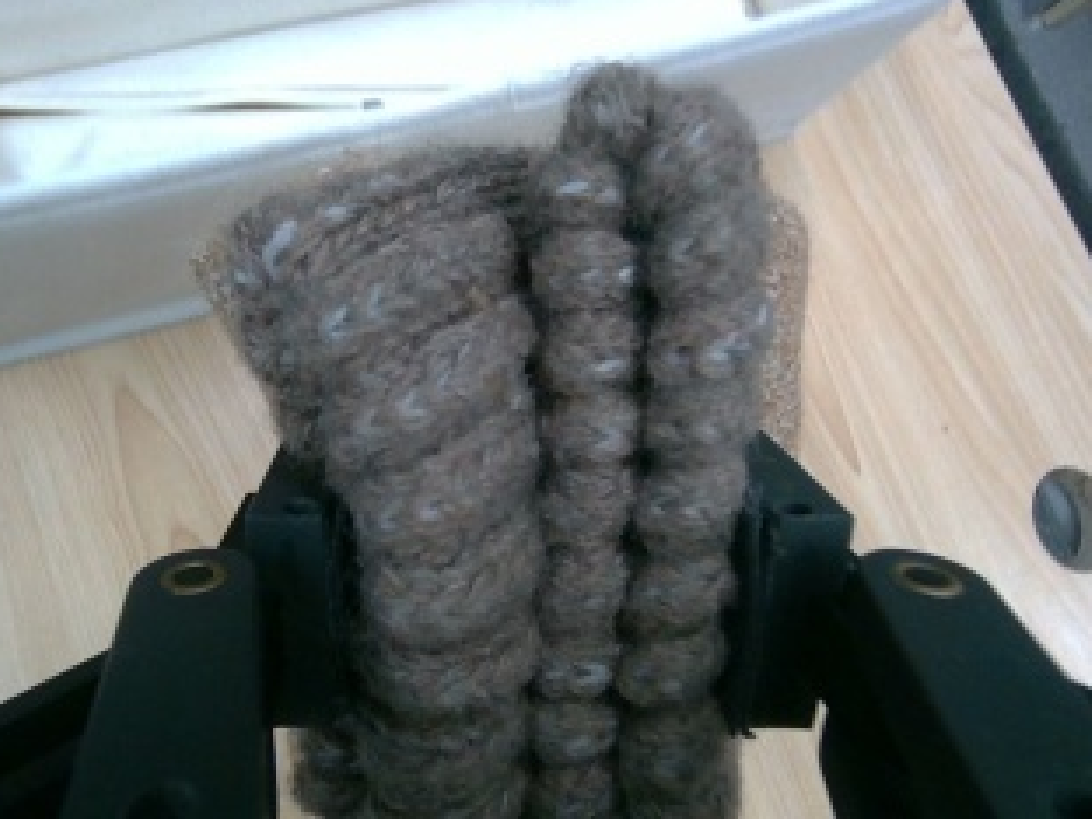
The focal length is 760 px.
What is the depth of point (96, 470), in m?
0.270
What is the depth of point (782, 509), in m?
0.077
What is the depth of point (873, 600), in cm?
6.7
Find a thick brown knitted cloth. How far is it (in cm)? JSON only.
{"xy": [495, 302], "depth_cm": 7.7}
